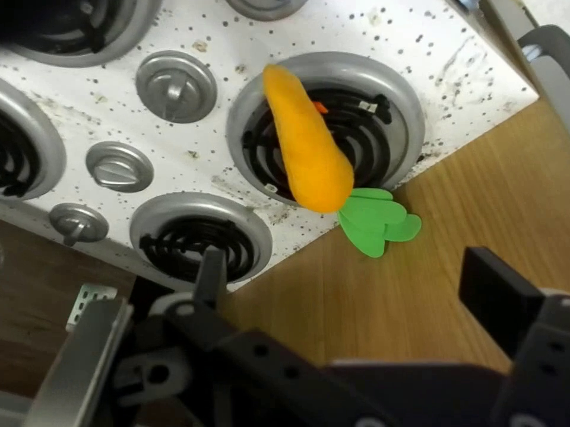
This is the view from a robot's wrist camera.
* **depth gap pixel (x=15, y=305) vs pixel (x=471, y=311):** 8.9 inches.
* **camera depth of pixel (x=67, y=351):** 3.6 inches.
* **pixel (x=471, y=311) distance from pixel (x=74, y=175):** 12.4 inches.
